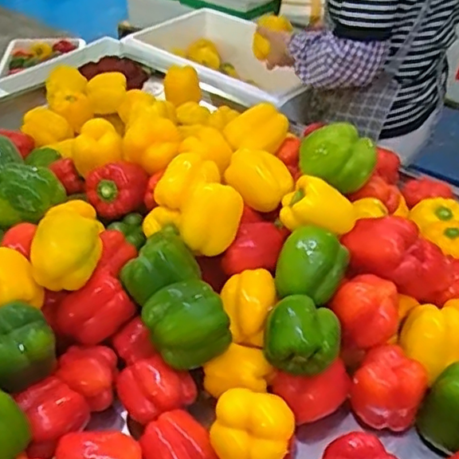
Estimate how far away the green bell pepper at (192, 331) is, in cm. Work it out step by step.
Edges: (169, 285), (204, 364)
Physical span ≈ 10.1 cm
Span in pixels = √((204 - 169)² + (364 - 285)²) = 86 px
Focal length ≈ 590 px
Depth = focal length · physical span / span in pixels = 590 · 10.1 / 86 = 69.3 cm
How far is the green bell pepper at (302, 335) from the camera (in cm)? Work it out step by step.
Edges: (303, 294), (303, 376)
Physical span ≈ 9.2 cm
Span in pixels = 376 - 294 = 82 px
Depth = focal length · physical span / span in pixels = 590 · 9.2 / 82 = 66.2 cm
